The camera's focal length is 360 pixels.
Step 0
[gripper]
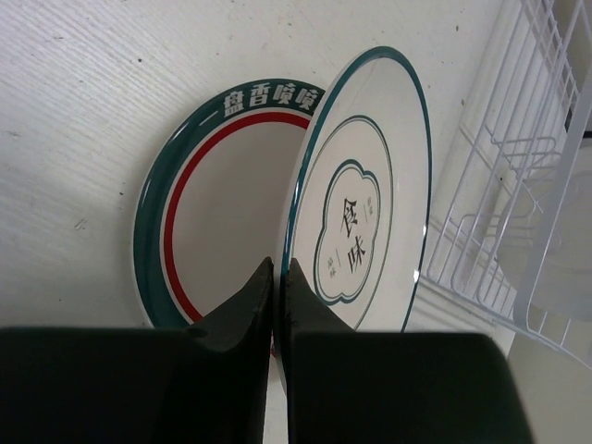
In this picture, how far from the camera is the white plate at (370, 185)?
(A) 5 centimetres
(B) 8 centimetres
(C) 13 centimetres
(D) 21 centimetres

(D) 21 centimetres

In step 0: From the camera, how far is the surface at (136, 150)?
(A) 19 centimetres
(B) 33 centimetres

(A) 19 centimetres

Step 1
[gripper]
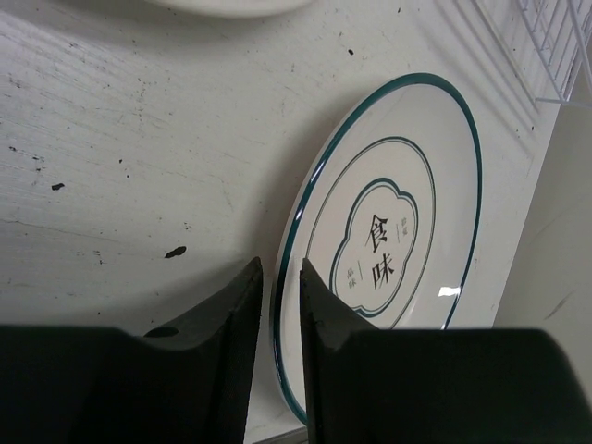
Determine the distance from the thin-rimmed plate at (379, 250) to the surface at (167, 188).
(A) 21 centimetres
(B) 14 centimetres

(B) 14 centimetres

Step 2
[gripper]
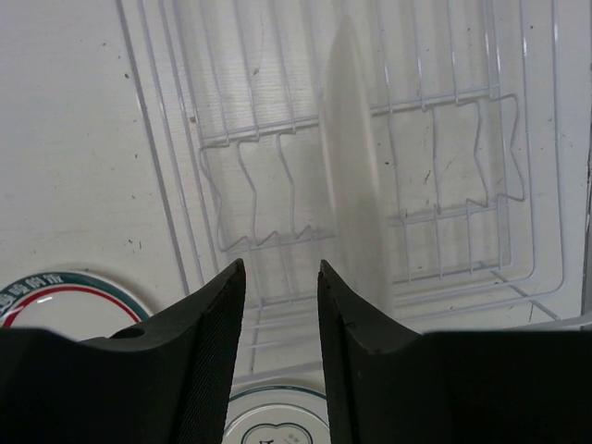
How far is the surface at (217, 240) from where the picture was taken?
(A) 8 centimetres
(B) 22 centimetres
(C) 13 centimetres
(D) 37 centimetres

(D) 37 centimetres

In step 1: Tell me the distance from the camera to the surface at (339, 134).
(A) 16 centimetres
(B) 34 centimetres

(A) 16 centimetres

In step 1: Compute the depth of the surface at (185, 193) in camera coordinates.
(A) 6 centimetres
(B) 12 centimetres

(B) 12 centimetres

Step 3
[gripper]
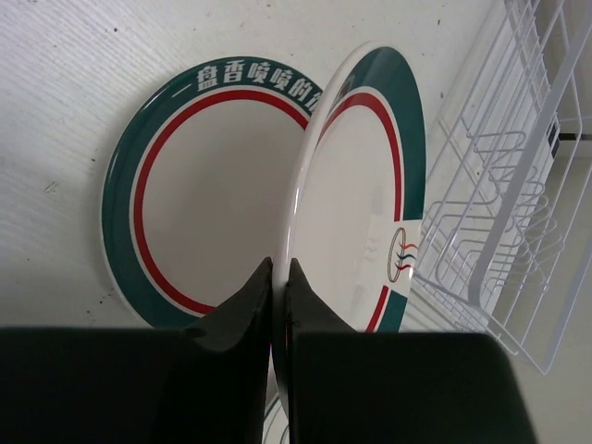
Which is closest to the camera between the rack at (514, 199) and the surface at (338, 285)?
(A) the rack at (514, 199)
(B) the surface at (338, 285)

(B) the surface at (338, 285)

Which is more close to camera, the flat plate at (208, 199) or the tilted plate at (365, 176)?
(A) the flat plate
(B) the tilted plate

(B) the tilted plate

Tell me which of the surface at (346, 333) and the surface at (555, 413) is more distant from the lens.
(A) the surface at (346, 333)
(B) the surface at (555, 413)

(B) the surface at (555, 413)

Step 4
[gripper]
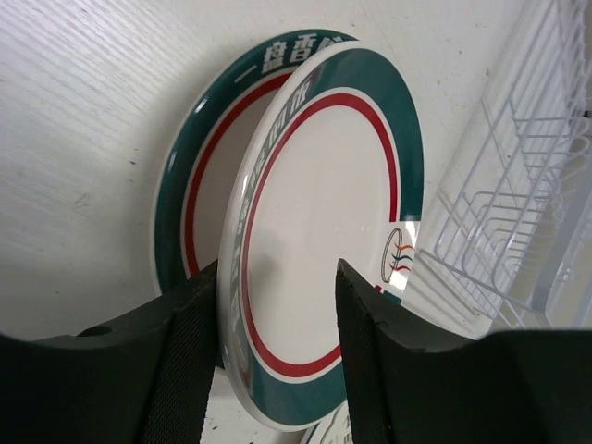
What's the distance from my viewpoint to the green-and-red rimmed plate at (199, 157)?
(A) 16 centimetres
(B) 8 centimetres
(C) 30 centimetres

(A) 16 centimetres

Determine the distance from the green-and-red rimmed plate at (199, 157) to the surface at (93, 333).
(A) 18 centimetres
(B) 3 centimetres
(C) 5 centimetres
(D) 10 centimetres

(D) 10 centimetres

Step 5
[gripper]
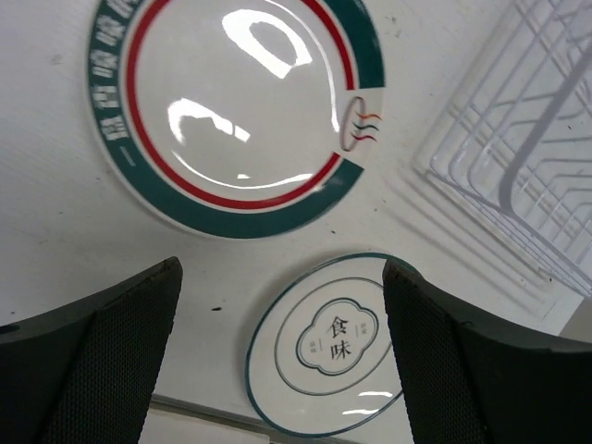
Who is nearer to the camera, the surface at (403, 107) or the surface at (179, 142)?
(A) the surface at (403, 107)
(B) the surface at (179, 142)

(B) the surface at (179, 142)

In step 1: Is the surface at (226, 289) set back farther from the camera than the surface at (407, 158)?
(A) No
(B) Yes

(A) No

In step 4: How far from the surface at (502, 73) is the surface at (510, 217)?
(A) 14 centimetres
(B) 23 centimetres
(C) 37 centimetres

(B) 23 centimetres

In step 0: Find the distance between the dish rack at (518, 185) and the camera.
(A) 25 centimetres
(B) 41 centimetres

(B) 41 centimetres

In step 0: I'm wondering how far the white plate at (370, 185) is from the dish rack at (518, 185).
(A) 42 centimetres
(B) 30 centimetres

(B) 30 centimetres

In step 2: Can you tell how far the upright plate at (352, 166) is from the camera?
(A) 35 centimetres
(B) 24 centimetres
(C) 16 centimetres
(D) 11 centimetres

(A) 35 centimetres

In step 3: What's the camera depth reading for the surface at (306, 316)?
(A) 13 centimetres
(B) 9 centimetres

(B) 9 centimetres

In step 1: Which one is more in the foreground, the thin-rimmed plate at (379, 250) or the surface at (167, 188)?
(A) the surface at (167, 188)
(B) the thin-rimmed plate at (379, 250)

(A) the surface at (167, 188)

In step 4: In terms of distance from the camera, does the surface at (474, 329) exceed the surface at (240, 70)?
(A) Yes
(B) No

(A) Yes

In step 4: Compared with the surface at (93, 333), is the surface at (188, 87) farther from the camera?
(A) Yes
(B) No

(A) Yes

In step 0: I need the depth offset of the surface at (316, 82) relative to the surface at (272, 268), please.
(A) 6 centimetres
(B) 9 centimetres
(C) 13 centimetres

(C) 13 centimetres

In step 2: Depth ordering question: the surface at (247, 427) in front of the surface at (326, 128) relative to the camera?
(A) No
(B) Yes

(A) No

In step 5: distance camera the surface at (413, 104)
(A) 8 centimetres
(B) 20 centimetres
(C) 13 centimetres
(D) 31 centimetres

(D) 31 centimetres

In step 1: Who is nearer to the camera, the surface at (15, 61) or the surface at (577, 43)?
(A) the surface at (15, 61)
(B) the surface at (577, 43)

(A) the surface at (15, 61)

